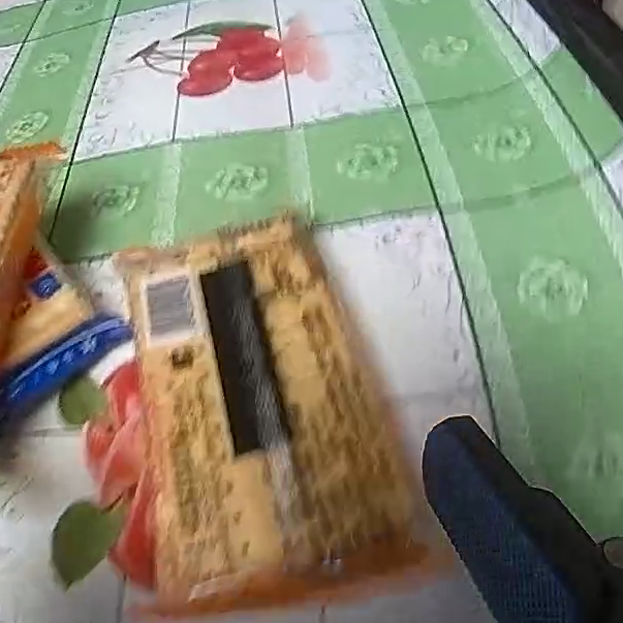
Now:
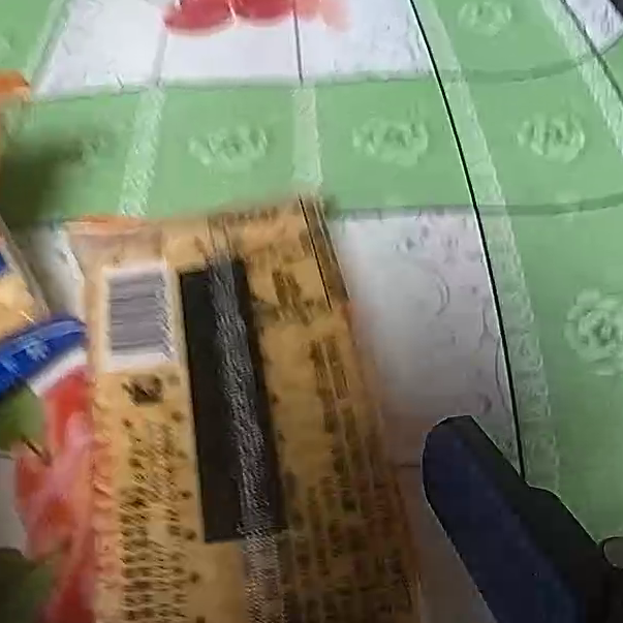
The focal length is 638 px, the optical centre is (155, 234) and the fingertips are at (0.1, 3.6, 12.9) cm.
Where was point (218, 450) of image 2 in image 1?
[238, 394]
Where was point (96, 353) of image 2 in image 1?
[140, 337]
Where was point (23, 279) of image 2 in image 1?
[75, 293]
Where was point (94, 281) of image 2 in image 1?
[134, 289]
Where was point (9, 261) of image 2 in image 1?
[63, 281]
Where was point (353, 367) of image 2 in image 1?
[337, 326]
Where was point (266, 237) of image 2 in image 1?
[264, 241]
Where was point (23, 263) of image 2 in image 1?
[74, 283]
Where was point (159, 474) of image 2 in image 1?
[196, 416]
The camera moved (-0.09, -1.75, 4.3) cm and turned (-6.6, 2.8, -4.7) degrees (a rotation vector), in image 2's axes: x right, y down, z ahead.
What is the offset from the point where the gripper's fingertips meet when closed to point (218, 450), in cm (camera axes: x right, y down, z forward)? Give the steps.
Same point in image 1: (238, 394)
Lens distortion: small
Without the rotation = (238, 394) rotated by (6.6, -2.8, 4.7) degrees = (195, 322)
Disparity in y = 322 - 450 = -128 px
Pixels from centre = 322 - 234 = 88 px
Depth = (focal length * move down - pixels from centre * move ahead) / disparity = (638 * (-1.75) - 88 * 4.3) / (-128) = (-1116.5 - 378.4) / (-128) = -1494.9 / (-128) = 11.7 cm
Right of the camera = (x - centre x) * depth / focal length = (218 - 155) * 11.7 / 638 = 1.2 cm
Down from the camera = (y - centre y) * depth / focal length = (450 - 234) * 11.7 / 638 = 4.0 cm
From the fingertips = (right, down, depth) - fingertips = (1.2, 4.0, 11.7) - (0.1, 3.6, 12.9) = (1.1, 0.4, -1.2) cm
Between the fingers? yes
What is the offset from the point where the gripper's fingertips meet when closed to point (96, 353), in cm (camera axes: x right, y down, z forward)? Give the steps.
Same point in image 1: (140, 337)
Lens distortion: small
Without the rotation = (140, 337) rotated by (6.6, -2.8, 4.7) degrees = (104, 260)
Disparity in y = 260 - 353 = -93 px
Pixels from centre = 260 - 234 = 26 px
Depth = (focal length * move down - pixels from centre * move ahead) / disparity = (638 * (-1.75) - 26 * 4.3) / (-93) = (-1116.5 - 111.8) / (-93) = -1228.3 / (-93) = 13.2 cm
Right of the camera = (x - centre x) * depth / focal length = (96 - 155) * 13.2 / 638 = -1.2 cm
Down from the camera = (y - centre y) * depth / focal length = (353 - 234) * 13.2 / 638 = 2.5 cm
From the fingertips = (right, down, depth) - fingertips = (-1.2, 2.5, 13.2) - (0.1, 3.6, 12.9) = (-1.3, -1.1, 0.3) cm
Between the fingers? maybe
